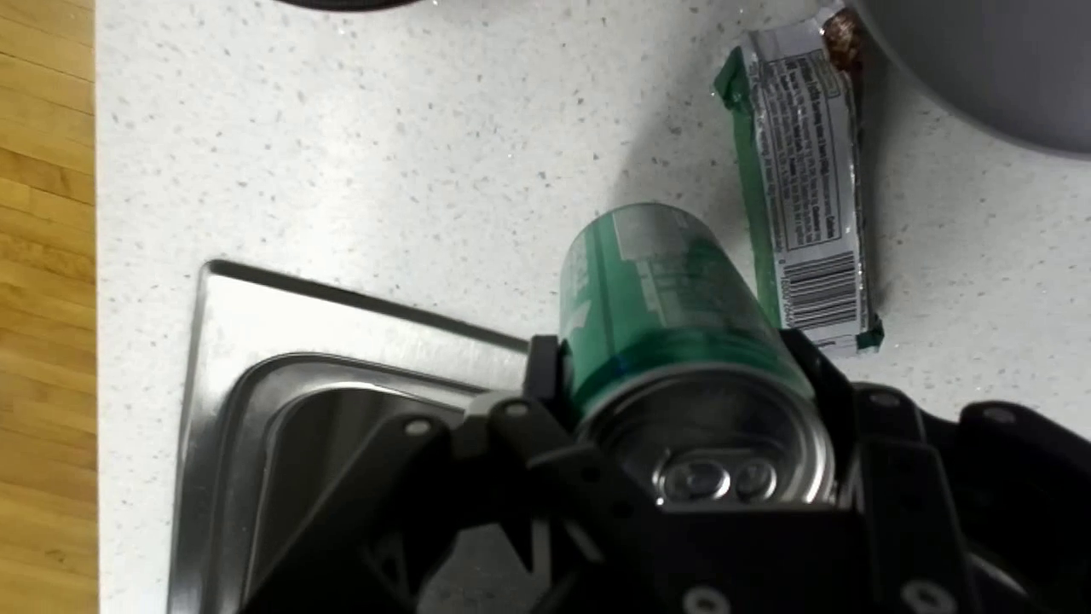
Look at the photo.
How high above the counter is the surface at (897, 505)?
It's 17.4 cm up.

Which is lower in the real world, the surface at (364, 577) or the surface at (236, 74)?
It's the surface at (236, 74).

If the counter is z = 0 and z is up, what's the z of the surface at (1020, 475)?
It's 15.2 cm up.

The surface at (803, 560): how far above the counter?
Its height is 17.8 cm.

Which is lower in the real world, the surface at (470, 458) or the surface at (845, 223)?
It's the surface at (845, 223).

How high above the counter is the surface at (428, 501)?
Its height is 15.5 cm.

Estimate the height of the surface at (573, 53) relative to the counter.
It's 0.0 cm up.

